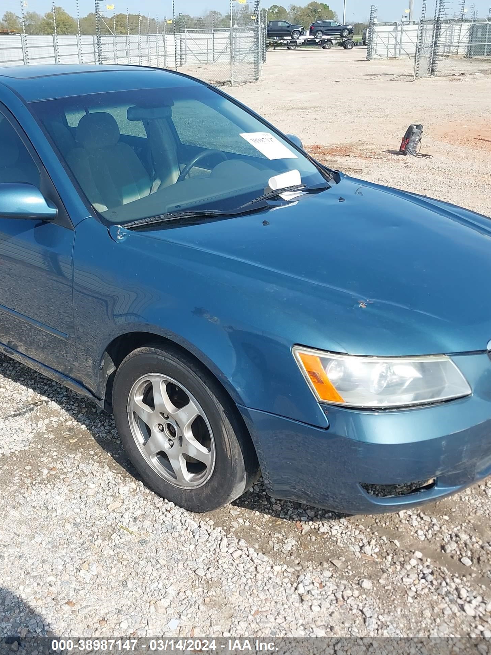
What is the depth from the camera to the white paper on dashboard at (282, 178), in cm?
347.3
